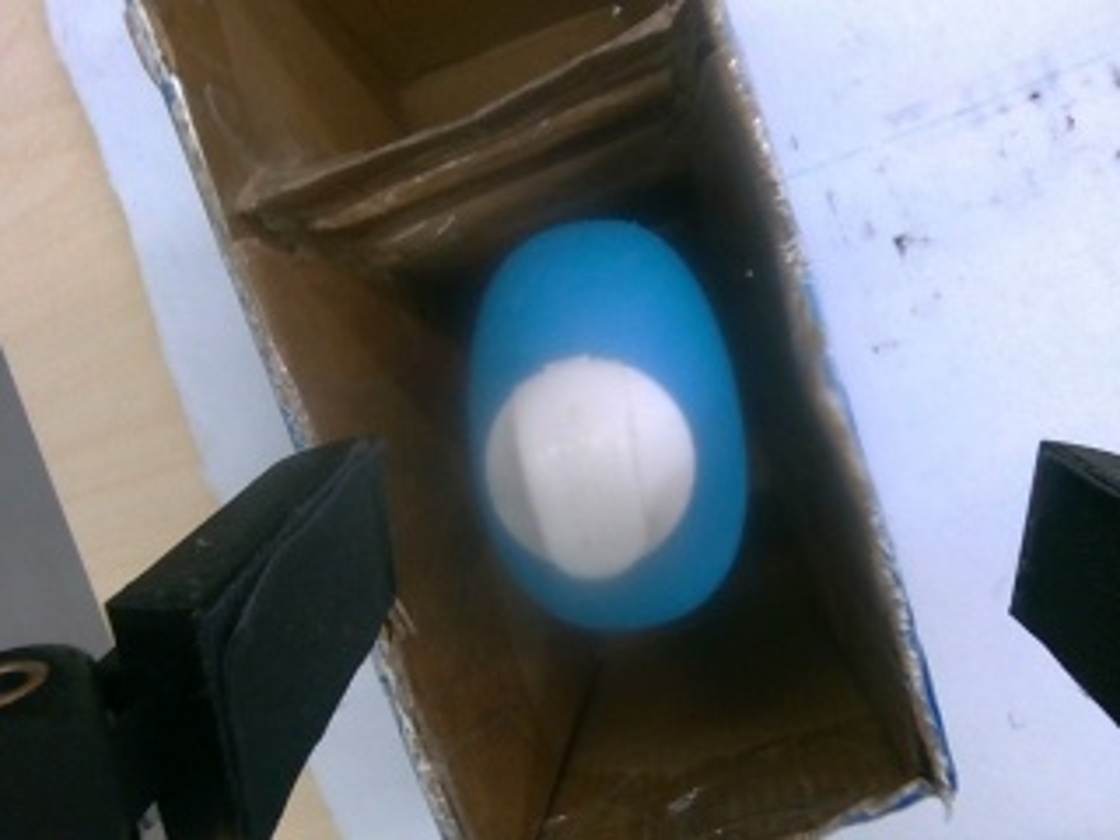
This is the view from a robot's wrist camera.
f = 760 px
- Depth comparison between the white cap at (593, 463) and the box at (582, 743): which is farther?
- The box is more distant.
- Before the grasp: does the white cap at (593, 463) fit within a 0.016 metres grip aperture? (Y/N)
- N
